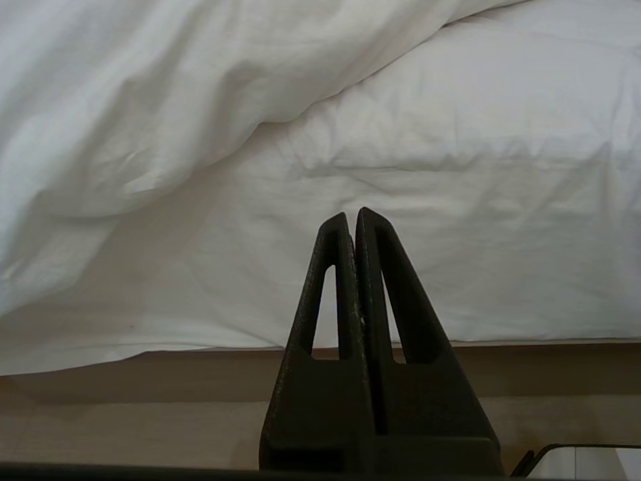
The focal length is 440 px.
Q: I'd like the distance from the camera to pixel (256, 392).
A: about 28.5 inches
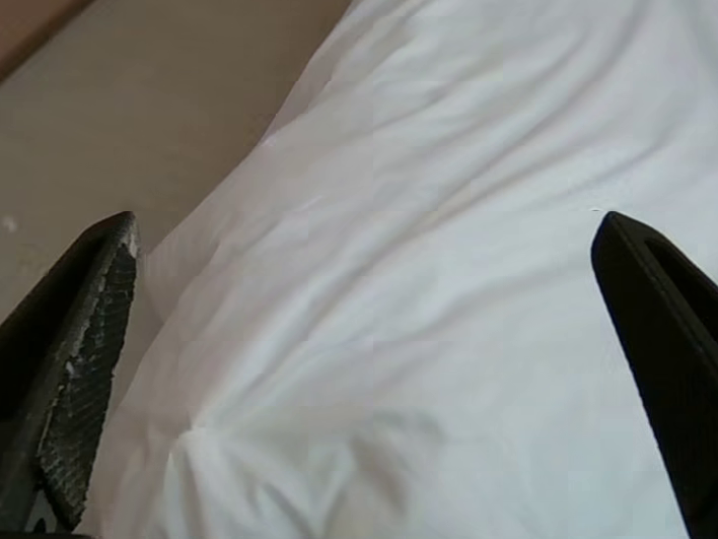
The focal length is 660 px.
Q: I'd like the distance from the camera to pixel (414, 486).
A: about 13.1 inches
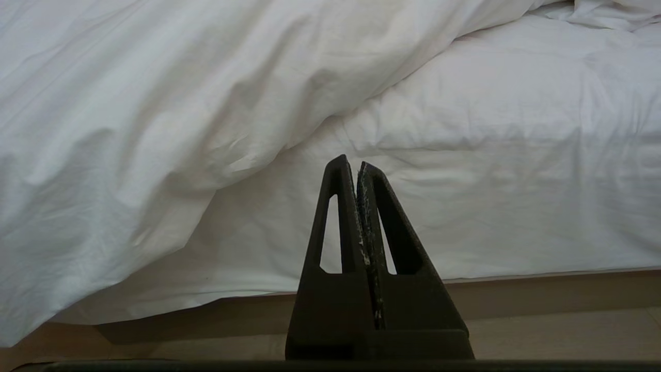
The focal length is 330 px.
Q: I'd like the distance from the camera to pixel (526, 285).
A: about 25.4 inches
